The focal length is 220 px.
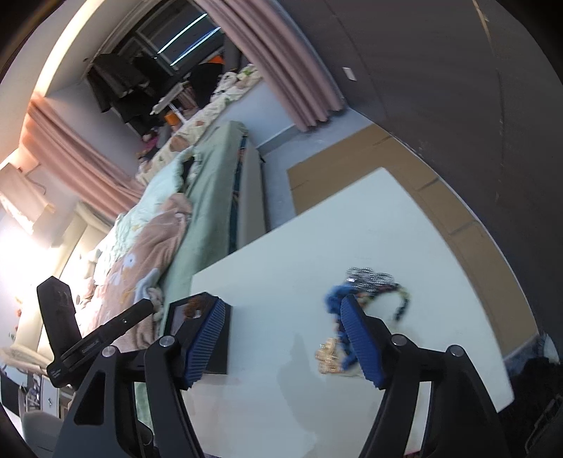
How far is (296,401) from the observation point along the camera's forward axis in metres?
0.197

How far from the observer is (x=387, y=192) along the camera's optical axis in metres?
0.283

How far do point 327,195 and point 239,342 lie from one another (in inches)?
35.56

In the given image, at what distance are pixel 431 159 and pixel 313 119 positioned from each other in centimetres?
101.7

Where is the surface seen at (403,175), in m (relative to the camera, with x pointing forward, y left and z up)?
(0.830, -0.550, 0.296)

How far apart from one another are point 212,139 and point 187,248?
3.428ft

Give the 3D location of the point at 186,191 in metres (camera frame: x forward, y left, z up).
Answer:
(0.876, 0.420, 0.219)

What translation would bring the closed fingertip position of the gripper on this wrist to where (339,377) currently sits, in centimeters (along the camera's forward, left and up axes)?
(6.1, -6.1, -10.7)

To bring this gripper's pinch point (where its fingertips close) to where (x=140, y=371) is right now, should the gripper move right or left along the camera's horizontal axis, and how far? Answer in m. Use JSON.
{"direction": "left", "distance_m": 0.056}

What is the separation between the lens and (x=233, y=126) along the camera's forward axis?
136.9 cm

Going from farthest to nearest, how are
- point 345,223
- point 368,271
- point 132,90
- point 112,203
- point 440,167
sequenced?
point 112,203, point 132,90, point 440,167, point 345,223, point 368,271

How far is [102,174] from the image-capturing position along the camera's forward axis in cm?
149.6

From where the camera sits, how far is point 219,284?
15.44 inches

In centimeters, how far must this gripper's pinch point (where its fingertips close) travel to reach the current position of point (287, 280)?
18.1

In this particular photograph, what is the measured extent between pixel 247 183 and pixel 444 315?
41.10 inches

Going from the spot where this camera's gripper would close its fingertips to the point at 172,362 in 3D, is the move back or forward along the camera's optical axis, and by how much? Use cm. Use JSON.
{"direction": "back", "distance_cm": 6.3}

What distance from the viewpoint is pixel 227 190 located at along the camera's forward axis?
856mm

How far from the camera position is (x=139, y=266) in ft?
1.806

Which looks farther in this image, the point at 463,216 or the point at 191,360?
the point at 463,216

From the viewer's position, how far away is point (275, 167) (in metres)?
1.541

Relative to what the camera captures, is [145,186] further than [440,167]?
Yes

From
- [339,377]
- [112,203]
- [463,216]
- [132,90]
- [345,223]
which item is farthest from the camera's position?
[112,203]

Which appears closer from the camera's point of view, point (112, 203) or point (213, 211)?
point (213, 211)

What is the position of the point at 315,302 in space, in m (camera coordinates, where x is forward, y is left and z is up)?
(0.263, -0.043, -0.076)

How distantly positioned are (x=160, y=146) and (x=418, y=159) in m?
2.381

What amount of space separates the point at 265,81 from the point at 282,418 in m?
1.681

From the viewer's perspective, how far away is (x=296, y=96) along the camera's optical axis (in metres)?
1.295
